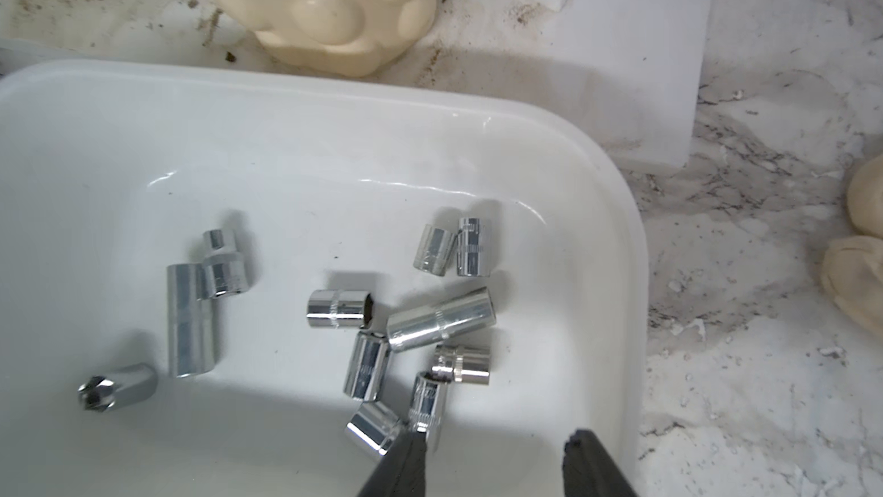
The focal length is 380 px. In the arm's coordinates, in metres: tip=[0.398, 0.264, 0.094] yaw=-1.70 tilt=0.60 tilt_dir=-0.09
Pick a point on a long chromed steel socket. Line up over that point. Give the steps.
Long chromed steel socket: at (431, 323)
Where the gripper would land: (490, 383)
Error right in the picture ≈ -0.027 m
Error up in the picture ≈ 0.026 m
Picture right, in the arm's axes = (cos(yaw), sin(yaw)) = (cos(-1.70), sin(-1.70)) = (-0.129, -0.992)
Picture up, in the arm's axes = (-sin(yaw), cos(yaw)) = (0.992, -0.129)
Move = error right × picture right + error up × picture up = -0.027 × (-0.129, -0.992) + 0.026 × (0.992, -0.129) = (0.029, 0.023) m
Goal = tip + move = (0.398, 0.264) + (0.029, 0.023) = (0.427, 0.287) m
Distance to move = √(0.029² + 0.023²) = 0.037 m
Already lined up (within 0.02 m)? 0.037 ≥ 0.02, so no
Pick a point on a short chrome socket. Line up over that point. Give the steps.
Short chrome socket: at (336, 307)
Where the gripper would land: (490, 383)
Error right in the picture ≈ -0.070 m
Error up in the picture ≈ 0.032 m
Picture right, in the arm's axes = (cos(yaw), sin(yaw)) = (cos(-1.70), sin(-1.70)) = (-0.129, -0.992)
Picture up, in the arm's axes = (-sin(yaw), cos(yaw)) = (0.992, -0.129)
Move = error right × picture right + error up × picture up = -0.070 × (-0.129, -0.992) + 0.032 × (0.992, -0.129) = (0.041, 0.065) m
Goal = tip + move = (0.398, 0.264) + (0.041, 0.065) = (0.439, 0.329) m
Distance to move = √(0.041² + 0.065²) = 0.077 m
Already lined up (within 0.02 m)? 0.077 ≥ 0.02, so no
